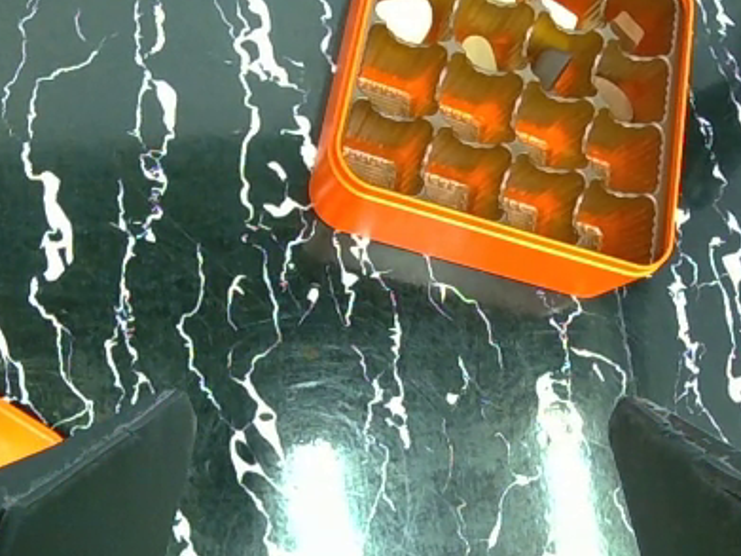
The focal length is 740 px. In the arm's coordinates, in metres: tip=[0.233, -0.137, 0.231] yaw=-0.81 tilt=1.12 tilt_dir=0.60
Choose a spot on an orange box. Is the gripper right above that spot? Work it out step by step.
Orange box: at (571, 88)
Spot straight below the gripper: (263, 461)
Error right in the image ~ 0.160 m
Error up in the image ~ 0.213 m
Image right, in the arm's axes = (cos(yaw), sin(yaw)) = (cos(-0.81), sin(-0.81)) = (0.689, -0.724)
Image up, in the arm's axes = (-sin(yaw), cos(yaw)) = (0.724, 0.689)
Move = error right * image right + error up * image up = 0.160 * (0.689, -0.724) + 0.213 * (0.724, 0.689) = (0.264, 0.031) m
Target = tip + move = (0.233, -0.137) + (0.264, 0.031) = (0.497, -0.106) m
Distance to move = sqrt(0.264**2 + 0.031**2) = 0.266 m
Lined up (within 0.02 m)? 0.266 >= 0.02, so no
